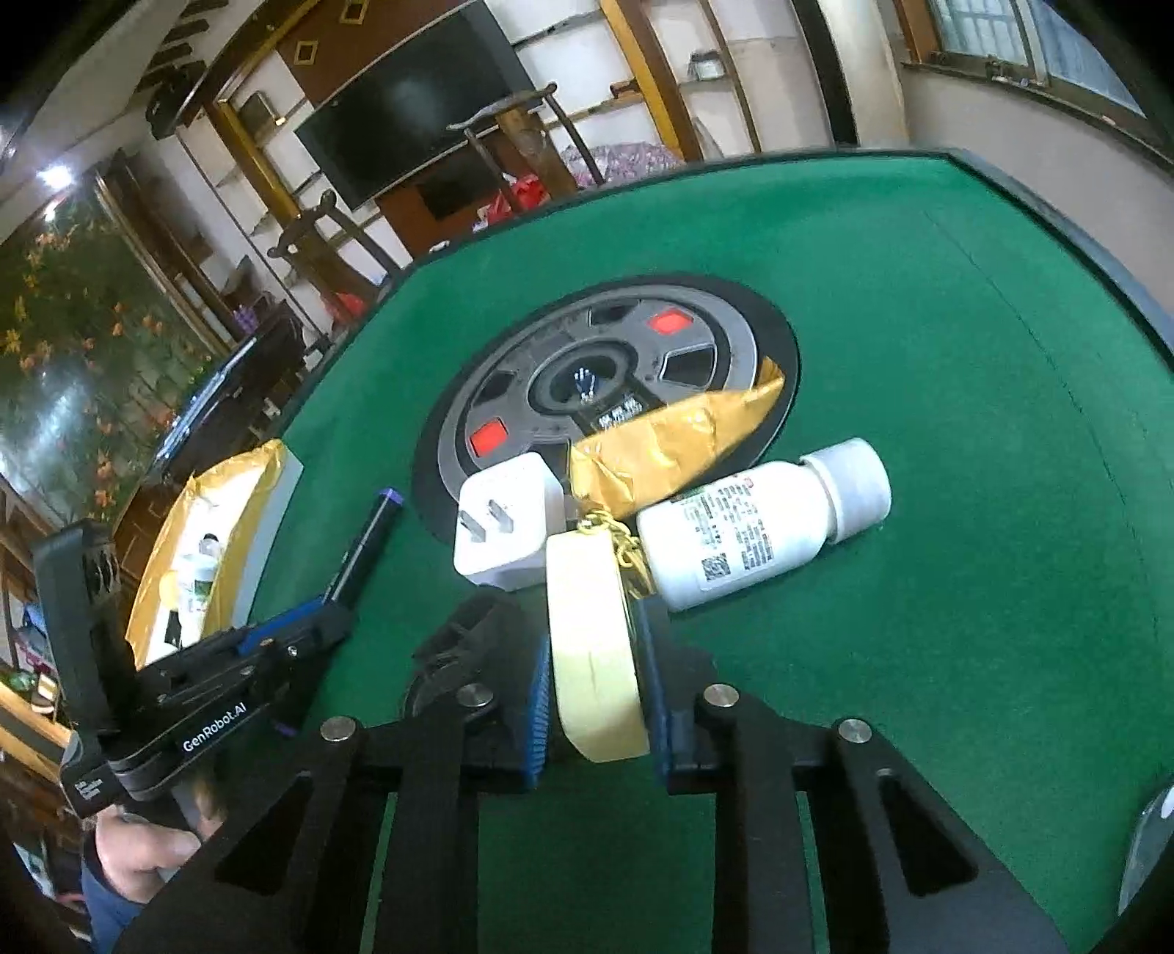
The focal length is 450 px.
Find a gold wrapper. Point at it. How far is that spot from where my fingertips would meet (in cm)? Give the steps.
Where the fingertips would meet: pixel (592, 623), depth ≈ 12.9 cm
Gold wrapper: pixel (625, 468), depth ≈ 15.6 cm
Forward = object depth − fingertip depth = 15.6 − 12.9 = 2.7 cm
Right of the fingertips ≈ 1.2 cm
Down from the fingertips ≈ -4.7 cm
Straight-line distance = √(forward² + right² + down²) = √(2.7² + 1.2² + (-4.7)²) = 5.6 cm
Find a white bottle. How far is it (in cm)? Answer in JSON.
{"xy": [756, 525], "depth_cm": 12.0}
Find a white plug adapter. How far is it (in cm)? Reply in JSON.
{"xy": [511, 505], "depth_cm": 16.8}
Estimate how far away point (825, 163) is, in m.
0.352
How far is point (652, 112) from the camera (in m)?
1.370
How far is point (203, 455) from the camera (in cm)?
117.0
